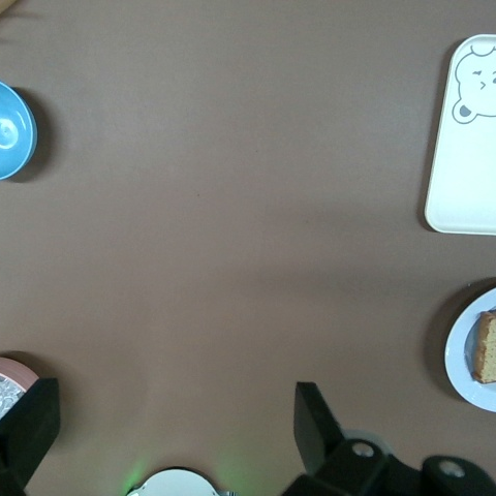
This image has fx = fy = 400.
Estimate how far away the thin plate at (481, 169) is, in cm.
54.3
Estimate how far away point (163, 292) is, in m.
0.628
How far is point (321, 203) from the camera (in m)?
0.588
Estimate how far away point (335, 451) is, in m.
0.110
